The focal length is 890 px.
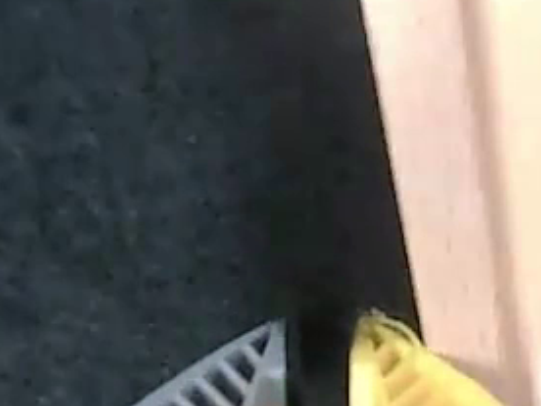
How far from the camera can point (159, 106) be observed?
105 mm

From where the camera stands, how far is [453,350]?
0.113 meters

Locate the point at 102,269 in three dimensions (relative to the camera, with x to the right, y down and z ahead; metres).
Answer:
(-0.021, 0.008, 0.116)

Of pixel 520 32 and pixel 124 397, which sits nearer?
pixel 520 32

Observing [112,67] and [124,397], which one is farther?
[124,397]

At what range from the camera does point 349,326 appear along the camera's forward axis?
0.116 m

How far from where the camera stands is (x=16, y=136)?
0.108m

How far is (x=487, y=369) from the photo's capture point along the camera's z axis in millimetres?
114

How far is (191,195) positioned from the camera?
0.109 meters

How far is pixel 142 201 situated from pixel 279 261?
0.73 inches

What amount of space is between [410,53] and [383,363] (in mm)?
39

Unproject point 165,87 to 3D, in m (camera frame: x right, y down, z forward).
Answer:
(-0.012, -0.013, 0.103)

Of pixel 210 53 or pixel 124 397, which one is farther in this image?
pixel 124 397

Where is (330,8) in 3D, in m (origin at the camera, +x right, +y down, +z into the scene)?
(0.007, -0.021, 0.097)

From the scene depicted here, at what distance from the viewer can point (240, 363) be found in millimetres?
113

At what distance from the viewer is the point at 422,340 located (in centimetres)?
11.5

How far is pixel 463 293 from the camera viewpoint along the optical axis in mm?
110

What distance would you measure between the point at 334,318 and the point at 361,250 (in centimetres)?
1.1

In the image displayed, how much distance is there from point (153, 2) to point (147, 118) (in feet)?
0.045

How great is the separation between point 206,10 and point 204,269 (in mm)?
33
